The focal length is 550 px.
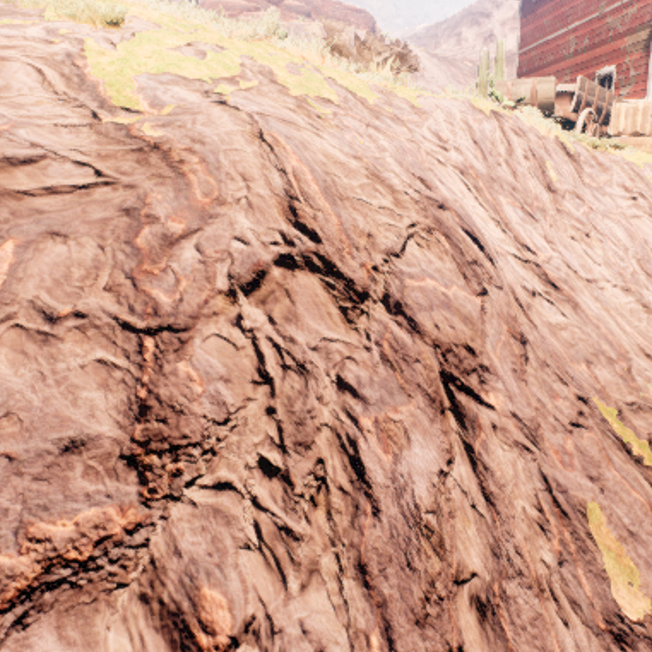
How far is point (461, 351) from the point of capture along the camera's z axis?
2379mm

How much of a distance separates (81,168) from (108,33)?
1.80 metres

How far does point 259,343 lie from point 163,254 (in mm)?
483

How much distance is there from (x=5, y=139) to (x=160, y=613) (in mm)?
2015

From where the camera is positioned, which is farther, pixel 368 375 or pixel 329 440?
pixel 368 375

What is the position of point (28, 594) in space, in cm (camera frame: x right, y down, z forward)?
(-59, 54, 126)

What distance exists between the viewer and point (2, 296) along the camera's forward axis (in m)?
1.73

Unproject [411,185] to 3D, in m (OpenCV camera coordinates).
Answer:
(0.54, -0.88, 3.29)

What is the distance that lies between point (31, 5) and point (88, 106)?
1607 mm

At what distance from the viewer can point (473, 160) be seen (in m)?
4.80

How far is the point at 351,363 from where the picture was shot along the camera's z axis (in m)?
1.99

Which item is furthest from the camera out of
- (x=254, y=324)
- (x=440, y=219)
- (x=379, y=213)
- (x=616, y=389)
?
(x=616, y=389)

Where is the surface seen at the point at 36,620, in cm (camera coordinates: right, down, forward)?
(-56, 58, 124)

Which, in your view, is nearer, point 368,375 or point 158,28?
point 368,375

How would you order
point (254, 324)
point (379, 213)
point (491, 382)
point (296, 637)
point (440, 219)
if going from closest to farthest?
point (296, 637) < point (254, 324) < point (491, 382) < point (379, 213) < point (440, 219)

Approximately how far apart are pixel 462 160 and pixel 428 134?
15.8 inches

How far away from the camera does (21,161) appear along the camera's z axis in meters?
2.30

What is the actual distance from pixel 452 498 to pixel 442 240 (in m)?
1.53

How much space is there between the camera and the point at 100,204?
7.02 ft

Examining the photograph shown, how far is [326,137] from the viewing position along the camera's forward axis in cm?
327

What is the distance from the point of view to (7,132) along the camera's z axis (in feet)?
8.02

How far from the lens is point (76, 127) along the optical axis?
263 cm

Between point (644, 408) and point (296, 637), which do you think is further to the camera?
point (644, 408)
